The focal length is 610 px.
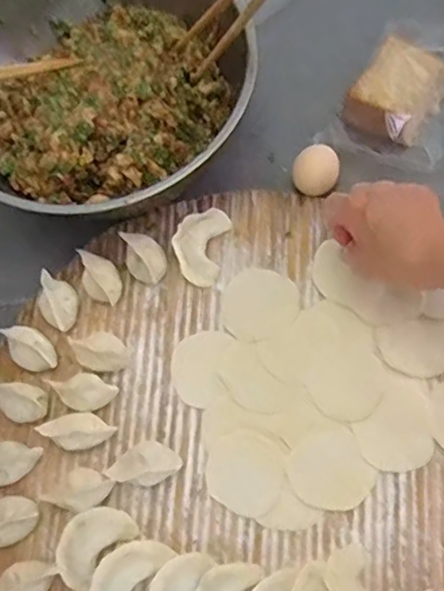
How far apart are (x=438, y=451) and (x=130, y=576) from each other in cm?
24.1

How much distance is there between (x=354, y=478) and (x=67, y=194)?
334 millimetres

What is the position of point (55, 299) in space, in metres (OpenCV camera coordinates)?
(-0.132, 0.004, 0.509)

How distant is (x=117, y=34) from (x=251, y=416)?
359 mm

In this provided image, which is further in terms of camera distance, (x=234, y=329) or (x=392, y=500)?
(x=234, y=329)

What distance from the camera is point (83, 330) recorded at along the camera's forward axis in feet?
1.71

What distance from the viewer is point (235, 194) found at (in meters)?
0.55

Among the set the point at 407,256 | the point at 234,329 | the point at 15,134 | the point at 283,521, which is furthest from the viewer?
the point at 15,134

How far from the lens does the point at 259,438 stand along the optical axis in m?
0.46

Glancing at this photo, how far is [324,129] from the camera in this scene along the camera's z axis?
0.56 meters

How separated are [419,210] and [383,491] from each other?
0.21 meters

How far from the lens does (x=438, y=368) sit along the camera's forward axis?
463mm

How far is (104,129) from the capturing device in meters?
0.54

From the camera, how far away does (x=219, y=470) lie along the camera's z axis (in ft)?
1.52

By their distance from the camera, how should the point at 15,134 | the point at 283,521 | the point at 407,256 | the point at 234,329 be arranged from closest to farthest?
the point at 407,256 → the point at 283,521 → the point at 234,329 → the point at 15,134

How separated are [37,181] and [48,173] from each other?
0.01m

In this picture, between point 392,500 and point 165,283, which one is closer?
point 392,500

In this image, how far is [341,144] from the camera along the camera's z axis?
552mm

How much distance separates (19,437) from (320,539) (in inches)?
9.79

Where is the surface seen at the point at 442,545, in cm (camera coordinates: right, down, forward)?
(16.0, 18.2, 42.3)

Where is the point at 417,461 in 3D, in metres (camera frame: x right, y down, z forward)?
(0.147, 0.125, 0.443)

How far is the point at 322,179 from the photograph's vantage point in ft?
1.74

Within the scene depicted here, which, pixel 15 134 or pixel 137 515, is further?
pixel 15 134
